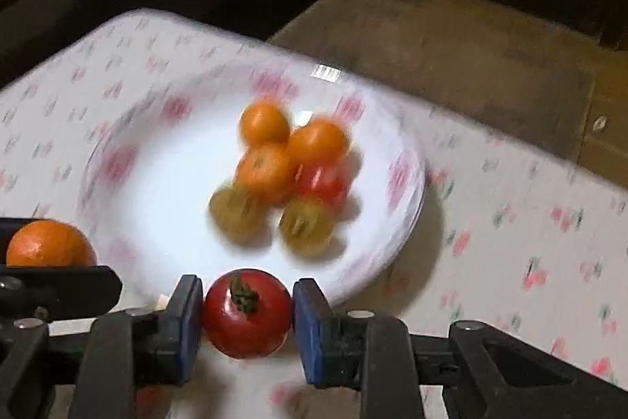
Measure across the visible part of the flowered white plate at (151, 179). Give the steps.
Physical span ≈ 18.2 cm
Edge pixels: (82, 183), (423, 182)
Span in pixels = √((423 - 82)² + (183 - 182)²) = 341 px
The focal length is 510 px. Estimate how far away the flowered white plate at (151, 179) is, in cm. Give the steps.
Distance = focal length × physical span / span in pixels = 510 × 18.2 / 341 = 27.2 cm
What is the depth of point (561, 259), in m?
0.232
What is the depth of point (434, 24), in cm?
43.0
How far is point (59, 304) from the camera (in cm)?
14.6
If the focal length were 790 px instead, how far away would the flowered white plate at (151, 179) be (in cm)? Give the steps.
Distance = focal length × physical span / span in pixels = 790 × 18.2 / 341 = 42.2 cm
